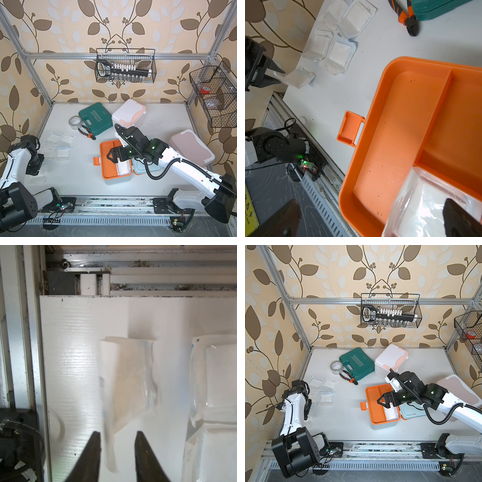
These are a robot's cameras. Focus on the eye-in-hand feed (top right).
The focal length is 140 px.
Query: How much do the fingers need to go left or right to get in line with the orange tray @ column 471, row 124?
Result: 11.1 centimetres right or so.
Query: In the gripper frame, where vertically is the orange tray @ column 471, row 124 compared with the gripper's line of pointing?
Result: You need 1.9 centimetres up.
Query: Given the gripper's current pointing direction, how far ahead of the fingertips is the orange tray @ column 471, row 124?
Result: Around 7.9 centimetres to go.
